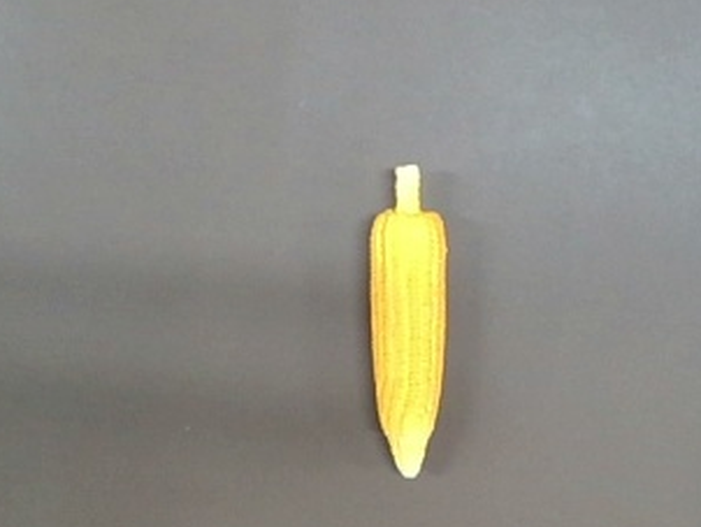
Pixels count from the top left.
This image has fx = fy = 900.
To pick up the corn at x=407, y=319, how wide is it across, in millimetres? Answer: 51 millimetres
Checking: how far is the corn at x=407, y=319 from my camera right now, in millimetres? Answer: 584 millimetres
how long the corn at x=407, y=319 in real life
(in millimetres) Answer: 209 millimetres
